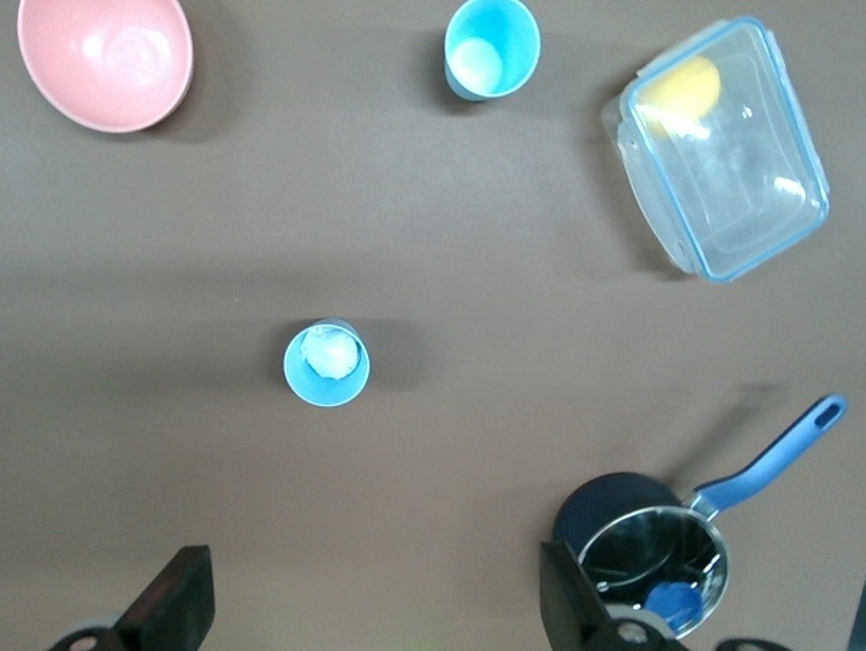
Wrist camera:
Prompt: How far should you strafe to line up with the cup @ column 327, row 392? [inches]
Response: Close to 2.7 inches to the left.

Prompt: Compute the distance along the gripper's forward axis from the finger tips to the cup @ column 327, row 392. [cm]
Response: About 37.1 centimeters, forward only.

